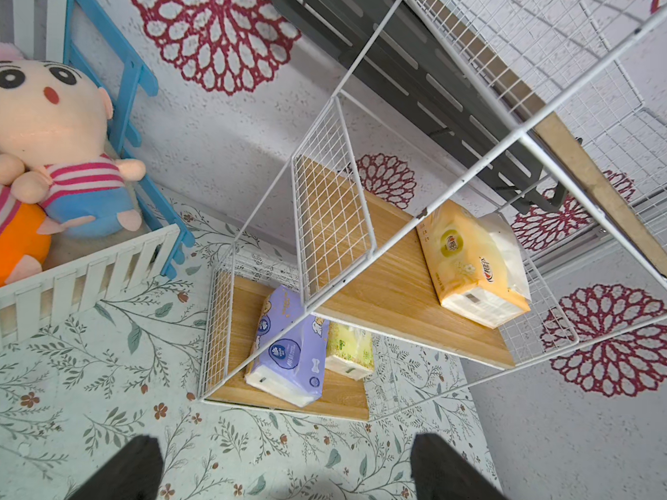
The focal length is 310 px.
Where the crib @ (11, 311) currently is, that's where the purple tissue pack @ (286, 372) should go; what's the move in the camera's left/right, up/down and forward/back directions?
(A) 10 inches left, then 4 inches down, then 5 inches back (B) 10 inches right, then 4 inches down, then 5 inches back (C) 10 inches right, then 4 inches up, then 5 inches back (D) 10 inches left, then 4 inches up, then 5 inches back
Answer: (D)
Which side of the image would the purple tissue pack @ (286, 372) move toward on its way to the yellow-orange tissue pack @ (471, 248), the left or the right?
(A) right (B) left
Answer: (A)
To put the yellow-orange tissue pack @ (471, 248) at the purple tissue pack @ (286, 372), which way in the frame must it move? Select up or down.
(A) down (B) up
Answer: (A)
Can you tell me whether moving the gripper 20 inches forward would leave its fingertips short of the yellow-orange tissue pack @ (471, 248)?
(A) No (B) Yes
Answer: (A)
